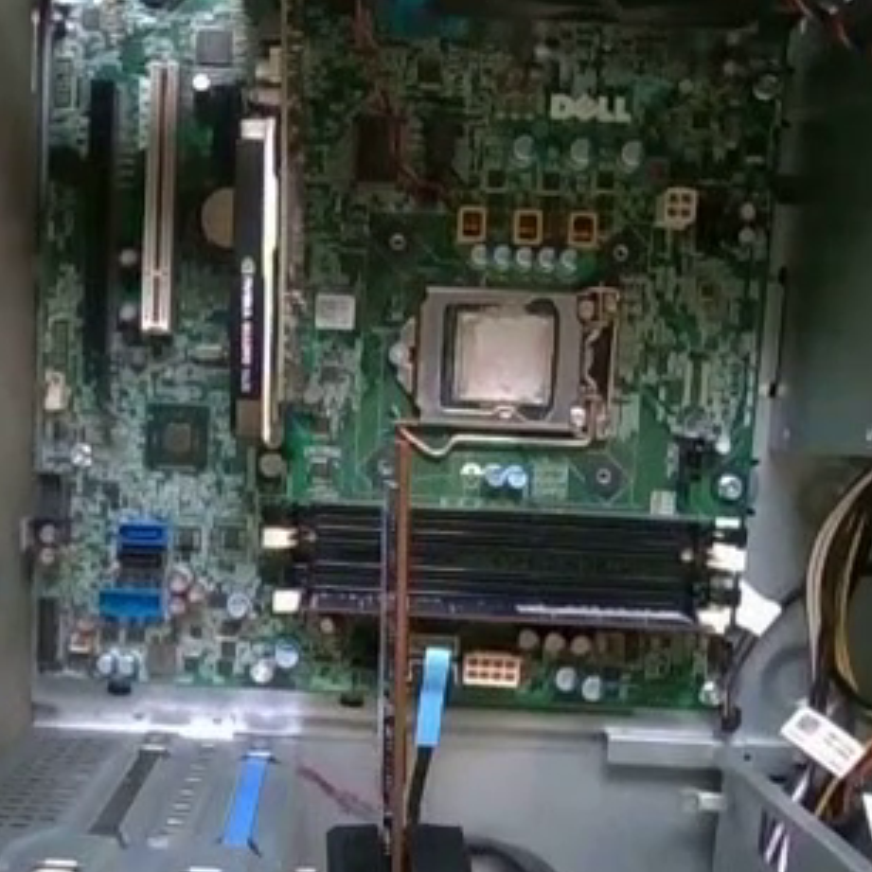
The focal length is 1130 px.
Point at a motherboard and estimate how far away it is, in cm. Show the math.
Position in the image: (356, 220)
Edges: (40, 324), (756, 347)
Size in pixels = √((756 - 40)² + (347 - 324)²) = 716 px
Real size ≈ 24.3 cm
Distance from the camera = focal length · real size / size in pixels = 1130 · 24.3 / 716 = 38.4 cm
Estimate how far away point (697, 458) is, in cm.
37.7
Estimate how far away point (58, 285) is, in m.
0.381
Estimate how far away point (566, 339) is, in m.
0.374
